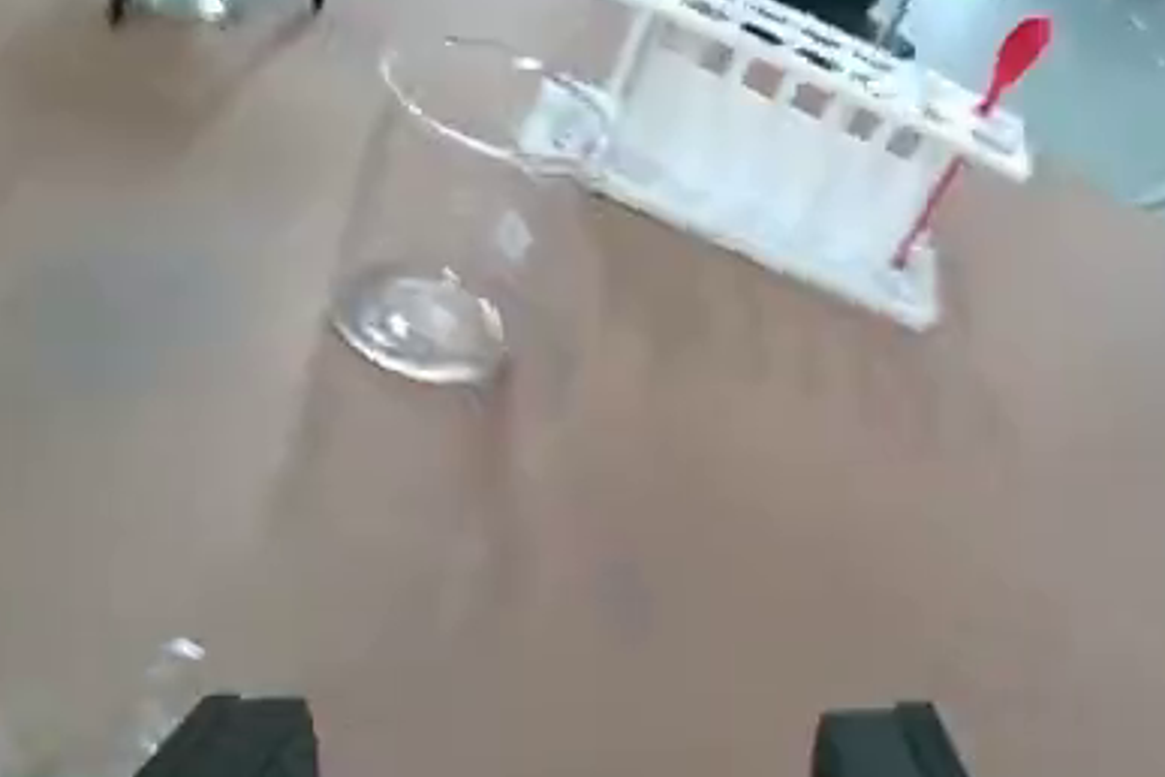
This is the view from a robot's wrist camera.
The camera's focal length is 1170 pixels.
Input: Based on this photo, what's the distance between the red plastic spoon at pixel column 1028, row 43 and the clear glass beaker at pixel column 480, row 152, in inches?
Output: 12.3 inches.
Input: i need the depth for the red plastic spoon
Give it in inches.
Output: 21.6 inches.
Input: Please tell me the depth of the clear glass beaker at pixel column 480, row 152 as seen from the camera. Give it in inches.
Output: 14.0 inches.
